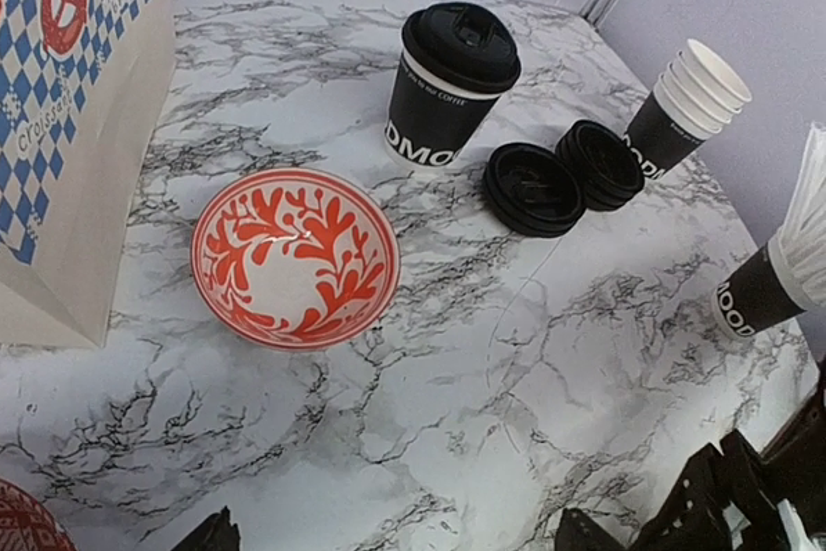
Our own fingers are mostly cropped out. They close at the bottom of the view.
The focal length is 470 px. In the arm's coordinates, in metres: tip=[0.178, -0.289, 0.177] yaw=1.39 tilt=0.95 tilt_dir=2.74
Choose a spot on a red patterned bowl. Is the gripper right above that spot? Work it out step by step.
Red patterned bowl: pixel (295, 252)
Spot straight below the gripper: (311, 530)
Offset right in the image ≈ -0.020 m
Offset up in the image ≈ 0.167 m
Image right, in the arm's axes = (cos(yaw), sin(yaw)) = (cos(1.39), sin(1.39)) = (0.180, 0.984)
Image up, in the arm's axes = (-sin(yaw), cos(yaw)) = (-0.984, 0.180)
Move = offset right × image right + offset up × image up = -0.020 × (0.180, 0.984) + 0.167 × (-0.984, 0.180) = (-0.168, 0.010) m
Target = tip + move = (0.178, -0.289) + (-0.168, 0.010) = (0.010, -0.279) m
Distance to move = √((-0.168)² + 0.010²) = 0.168 m
Lined up (within 0.02 m)? 0.168 ≥ 0.02, so no
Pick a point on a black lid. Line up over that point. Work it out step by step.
Black lid: pixel (458, 39)
Spot straight below the gripper: (311, 530)
Offset right in the image ≈ 0.062 m
Offset up in the image ≈ 0.286 m
Image right, in the arm's axes = (cos(yaw), sin(yaw)) = (cos(1.39), sin(1.39)) = (0.180, 0.984)
Image up, in the arm's axes = (-sin(yaw), cos(yaw)) = (-0.984, 0.180)
Move = offset right × image right + offset up × image up = 0.062 × (0.180, 0.984) + 0.286 × (-0.984, 0.180) = (-0.270, 0.112) m
Target = tip + move = (0.178, -0.289) + (-0.270, 0.112) = (-0.092, -0.177) m
Distance to move = √((-0.270)² + 0.112²) = 0.292 m
Lined up before moving (within 0.02 m)? 0.292 ≥ 0.02, so no
